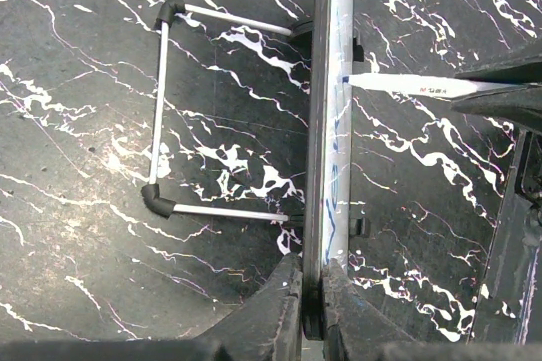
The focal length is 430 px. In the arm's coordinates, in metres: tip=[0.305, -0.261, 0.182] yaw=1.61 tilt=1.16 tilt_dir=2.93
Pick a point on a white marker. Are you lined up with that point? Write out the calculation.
White marker: at (412, 84)
Where the gripper would land if lowered straight down: (189, 285)
Offset right in the image ≈ 0.074 m
Offset up in the image ≈ 0.101 m
Image right, in the arm's axes = (cos(yaw), sin(yaw)) = (cos(1.61), sin(1.61)) = (-0.039, 0.999)
Image up, in the arm's axes = (-sin(yaw), cos(yaw)) = (-0.999, -0.039)
Move = offset right · image right + offset up · image up = 0.074 · (-0.039, 0.999) + 0.101 · (-0.999, -0.039) = (-0.104, 0.070) m
New position = tip + move = (0.305, -0.261) + (-0.104, 0.070) = (0.201, -0.191) m
Distance to move = √((-0.104)² + 0.070²) = 0.125 m
Lined up (within 0.02 m)? 0.125 ≥ 0.02, so no
